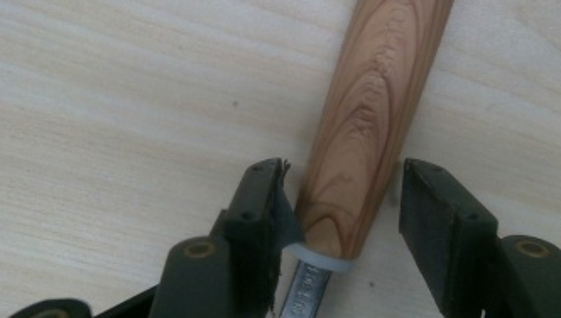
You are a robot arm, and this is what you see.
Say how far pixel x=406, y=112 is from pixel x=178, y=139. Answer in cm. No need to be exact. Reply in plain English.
Measured in 3D, the distance from pixel x=406, y=112 to pixel x=178, y=139 is 8 centimeters.

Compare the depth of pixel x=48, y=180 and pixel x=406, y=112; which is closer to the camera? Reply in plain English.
Comparing pixel x=48, y=180 with pixel x=406, y=112, the nearer to the camera is pixel x=406, y=112.

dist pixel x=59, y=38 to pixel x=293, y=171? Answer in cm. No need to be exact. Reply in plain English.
Measured in 3D, the distance from pixel x=59, y=38 to pixel x=293, y=171 is 8 centimeters.

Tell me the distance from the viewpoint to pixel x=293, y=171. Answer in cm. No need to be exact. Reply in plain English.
In this image, the depth of pixel x=293, y=171 is roughly 12 centimeters.

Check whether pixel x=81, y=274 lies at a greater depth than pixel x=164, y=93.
yes

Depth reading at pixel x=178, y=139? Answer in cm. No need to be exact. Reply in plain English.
Pixel x=178, y=139 is at a depth of 12 centimeters.

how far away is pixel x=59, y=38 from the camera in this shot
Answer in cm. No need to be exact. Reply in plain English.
The estimated depth of pixel x=59, y=38 from the camera is 12 centimeters.

